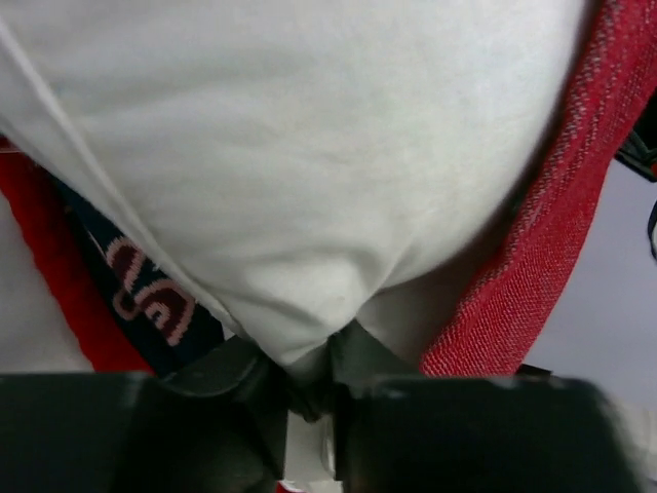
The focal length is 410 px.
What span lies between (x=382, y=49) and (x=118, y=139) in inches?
2.84

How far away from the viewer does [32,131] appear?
0.086 meters

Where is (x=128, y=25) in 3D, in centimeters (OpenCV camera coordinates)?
(-4.2, -4.8, 8.5)

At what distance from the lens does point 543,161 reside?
167mm

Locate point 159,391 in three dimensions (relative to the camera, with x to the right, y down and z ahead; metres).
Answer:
(-0.015, 0.013, 0.037)

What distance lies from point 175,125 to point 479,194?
4.23 inches

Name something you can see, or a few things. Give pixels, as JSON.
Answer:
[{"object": "pillowcase", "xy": [554, 236]}]

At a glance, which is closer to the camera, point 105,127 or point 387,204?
point 105,127

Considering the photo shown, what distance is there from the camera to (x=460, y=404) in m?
0.032

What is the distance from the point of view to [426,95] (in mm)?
122

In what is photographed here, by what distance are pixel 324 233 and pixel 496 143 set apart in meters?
0.081

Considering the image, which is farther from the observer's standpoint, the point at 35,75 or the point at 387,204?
the point at 387,204

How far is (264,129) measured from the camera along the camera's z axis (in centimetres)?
9.8

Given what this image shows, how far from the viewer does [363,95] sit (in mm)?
110

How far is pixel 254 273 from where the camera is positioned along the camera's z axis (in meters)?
0.095

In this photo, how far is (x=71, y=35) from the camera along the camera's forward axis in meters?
0.083

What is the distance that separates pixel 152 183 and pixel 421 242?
0.280 ft
